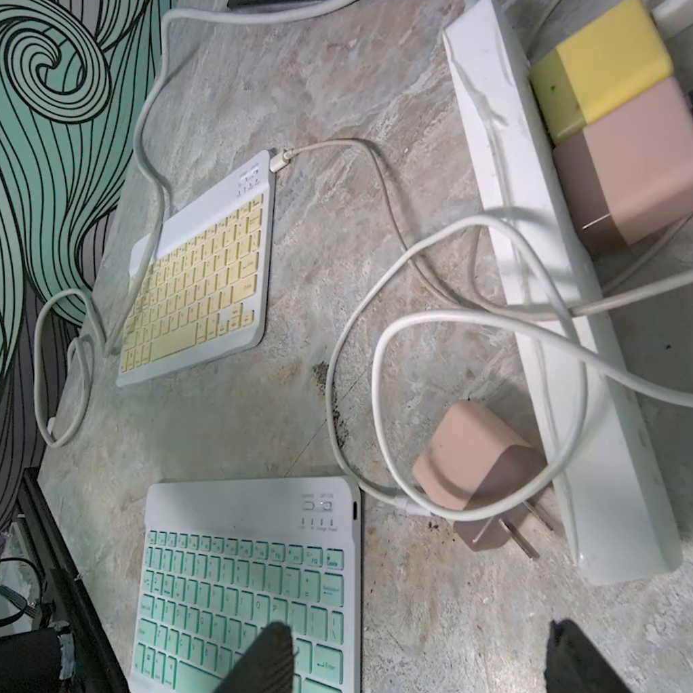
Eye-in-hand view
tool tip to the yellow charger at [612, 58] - 19.7 centimeters.
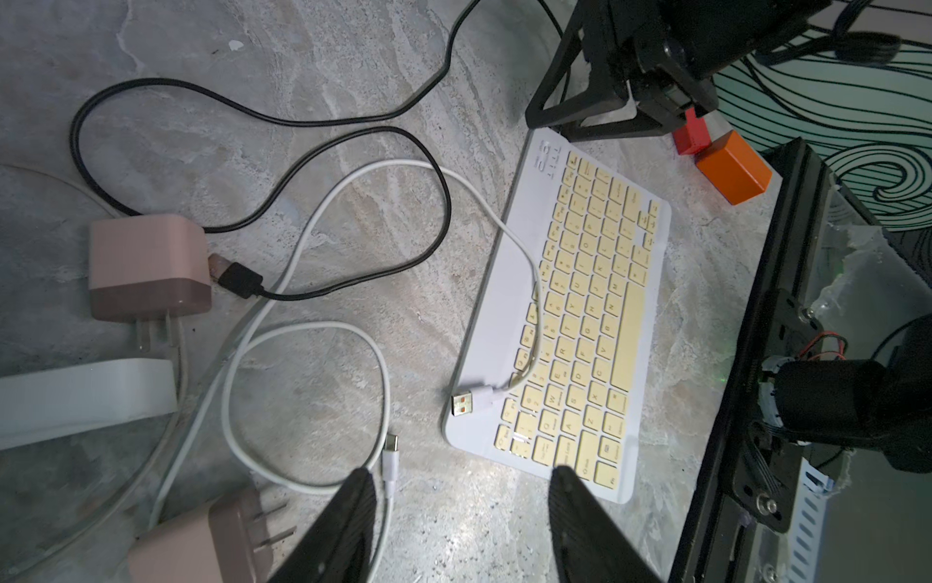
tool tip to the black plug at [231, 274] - 16.8 centimeters.
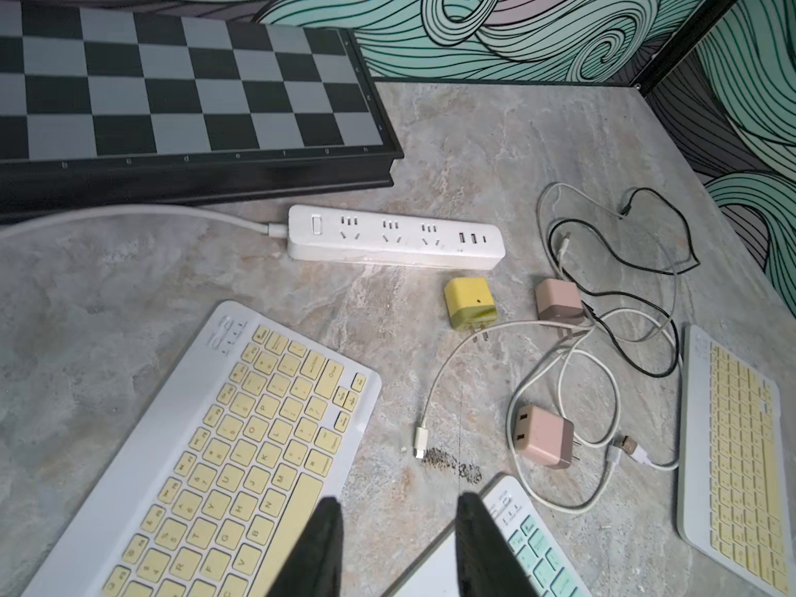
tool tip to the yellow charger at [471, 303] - 25.8 centimeters.
